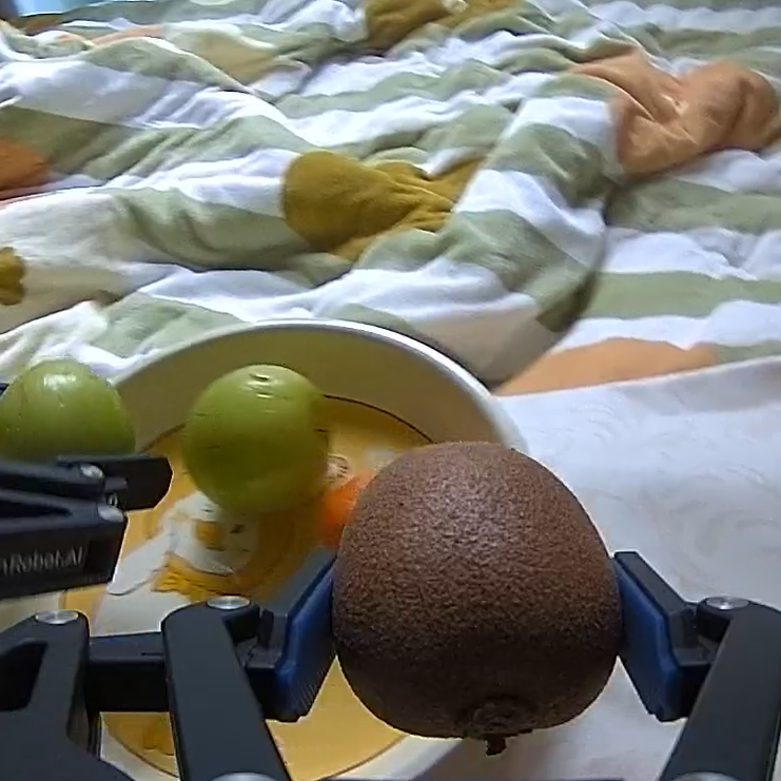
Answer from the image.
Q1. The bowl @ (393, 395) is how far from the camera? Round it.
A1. I'd say 12 in.

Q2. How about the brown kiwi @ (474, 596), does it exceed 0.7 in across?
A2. Yes.

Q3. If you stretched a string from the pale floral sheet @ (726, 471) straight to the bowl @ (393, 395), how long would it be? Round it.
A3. Just about 5 in.

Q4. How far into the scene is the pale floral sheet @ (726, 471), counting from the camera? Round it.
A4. Estimated at 11 in.

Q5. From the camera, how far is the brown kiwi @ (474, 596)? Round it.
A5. The brown kiwi @ (474, 596) sits about 4 in away.

